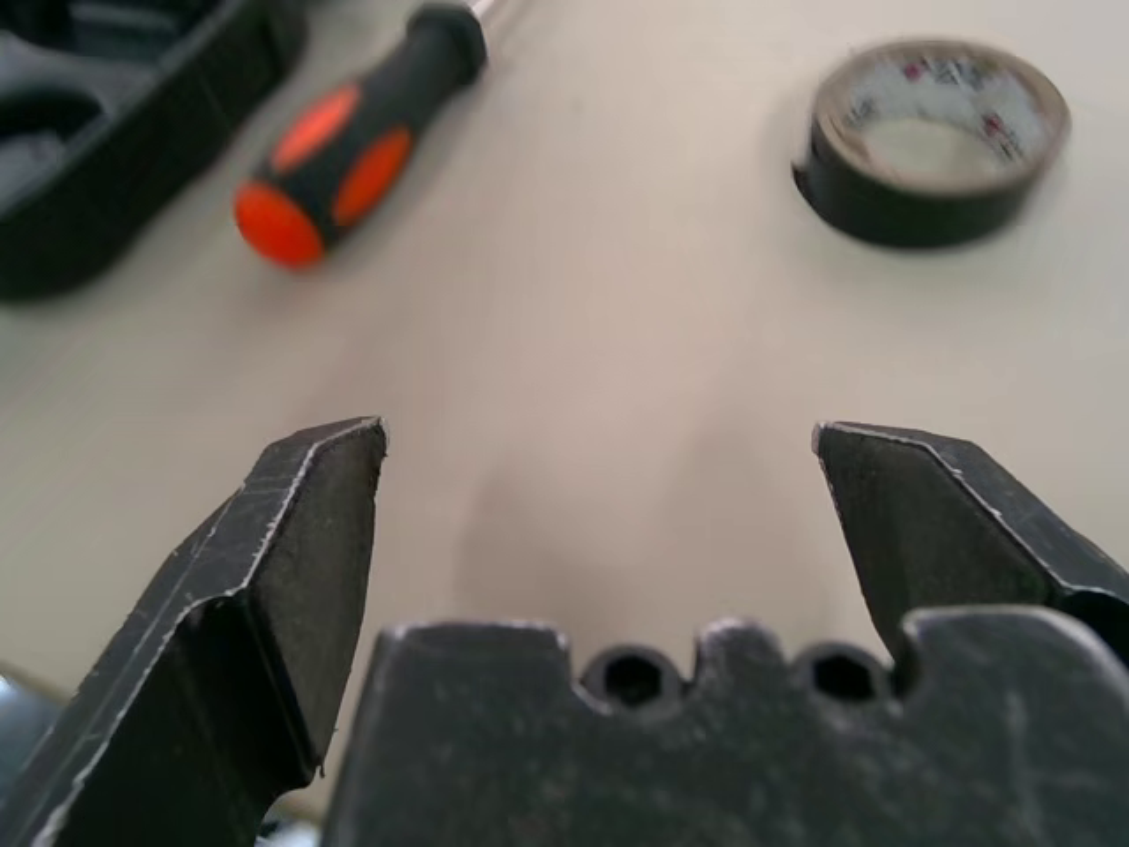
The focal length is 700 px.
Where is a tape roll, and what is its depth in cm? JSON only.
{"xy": [895, 198], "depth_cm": 14.9}
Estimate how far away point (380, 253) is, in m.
0.173
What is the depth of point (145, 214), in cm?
17.8
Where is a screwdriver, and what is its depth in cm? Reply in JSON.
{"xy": [330, 168], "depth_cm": 15.4}
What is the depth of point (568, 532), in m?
0.127
